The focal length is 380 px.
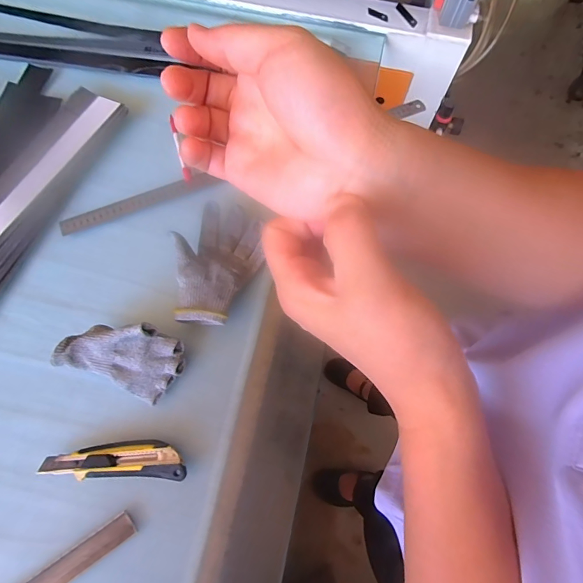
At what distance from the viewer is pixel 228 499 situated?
44.8cm

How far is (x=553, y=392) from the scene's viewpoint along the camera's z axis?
215 mm

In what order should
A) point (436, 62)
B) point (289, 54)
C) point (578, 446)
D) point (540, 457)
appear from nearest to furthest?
point (289, 54), point (578, 446), point (540, 457), point (436, 62)

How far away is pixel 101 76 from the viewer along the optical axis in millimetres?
671

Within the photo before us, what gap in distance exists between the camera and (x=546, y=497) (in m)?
0.200

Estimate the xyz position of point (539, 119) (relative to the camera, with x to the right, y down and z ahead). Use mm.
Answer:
(1137, -789, 1726)

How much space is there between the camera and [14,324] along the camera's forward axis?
0.527 metres

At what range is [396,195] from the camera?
17.5cm

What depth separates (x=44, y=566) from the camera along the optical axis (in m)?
0.424

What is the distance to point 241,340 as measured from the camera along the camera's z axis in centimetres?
51.9

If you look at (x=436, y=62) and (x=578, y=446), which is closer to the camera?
(x=578, y=446)

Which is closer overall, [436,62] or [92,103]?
[92,103]

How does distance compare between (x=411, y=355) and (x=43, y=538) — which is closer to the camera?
(x=411, y=355)

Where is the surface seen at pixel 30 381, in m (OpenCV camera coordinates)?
(-0.350, 0.121, 0.504)

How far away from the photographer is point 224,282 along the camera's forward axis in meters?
0.497

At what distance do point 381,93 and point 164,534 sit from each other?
0.904m

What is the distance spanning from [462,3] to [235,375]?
73.2 centimetres

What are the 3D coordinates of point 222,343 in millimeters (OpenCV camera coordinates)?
(-94, 71, 513)

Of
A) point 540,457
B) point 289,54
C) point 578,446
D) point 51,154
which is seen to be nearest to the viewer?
point 289,54

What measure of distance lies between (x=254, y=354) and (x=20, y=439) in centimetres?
31.4

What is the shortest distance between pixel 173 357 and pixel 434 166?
394mm

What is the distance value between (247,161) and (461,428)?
0.576 feet

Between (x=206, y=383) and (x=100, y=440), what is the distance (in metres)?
0.145
